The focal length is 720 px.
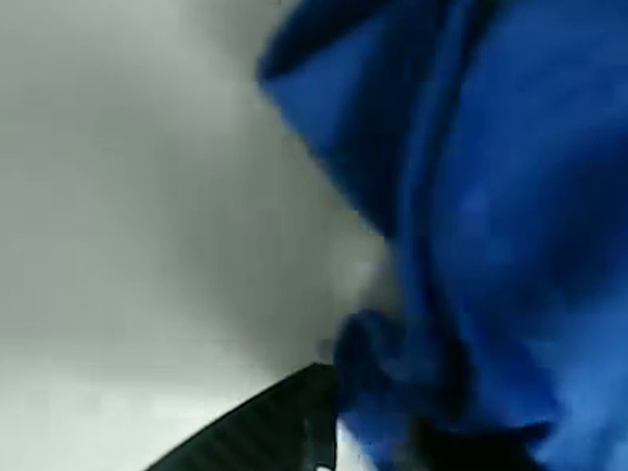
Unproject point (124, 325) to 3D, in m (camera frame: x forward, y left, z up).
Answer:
(0.119, 0.030, -0.015)

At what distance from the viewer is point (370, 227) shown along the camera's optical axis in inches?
4.44

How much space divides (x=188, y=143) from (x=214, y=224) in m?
0.013

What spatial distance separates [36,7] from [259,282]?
49 mm

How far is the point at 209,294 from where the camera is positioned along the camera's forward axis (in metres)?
0.117

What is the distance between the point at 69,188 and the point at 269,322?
36 mm

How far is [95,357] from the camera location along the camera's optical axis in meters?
0.120

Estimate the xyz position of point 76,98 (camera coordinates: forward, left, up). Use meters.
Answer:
(0.109, 0.034, 0.019)

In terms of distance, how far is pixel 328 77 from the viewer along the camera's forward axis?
10.3 centimetres

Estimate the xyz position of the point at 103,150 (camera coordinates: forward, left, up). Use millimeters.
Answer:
(111, 31, 12)

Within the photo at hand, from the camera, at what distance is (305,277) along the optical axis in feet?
0.382

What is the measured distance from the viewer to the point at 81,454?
125 millimetres

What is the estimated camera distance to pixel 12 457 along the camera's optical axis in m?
0.125

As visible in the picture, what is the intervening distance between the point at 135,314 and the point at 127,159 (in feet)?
0.081

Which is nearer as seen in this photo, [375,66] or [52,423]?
[375,66]

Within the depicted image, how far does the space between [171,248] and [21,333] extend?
2.8 cm

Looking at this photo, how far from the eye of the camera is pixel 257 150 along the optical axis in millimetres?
111

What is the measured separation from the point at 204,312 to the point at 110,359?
1.8 cm

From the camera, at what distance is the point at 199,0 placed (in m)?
0.105
